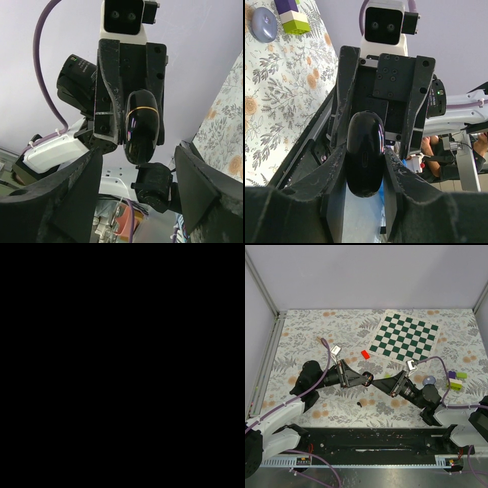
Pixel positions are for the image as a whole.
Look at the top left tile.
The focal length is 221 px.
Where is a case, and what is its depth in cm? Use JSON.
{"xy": [141, 130], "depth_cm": 14.1}
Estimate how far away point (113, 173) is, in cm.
48.1
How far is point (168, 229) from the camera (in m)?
0.591
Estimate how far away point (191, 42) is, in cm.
69.3
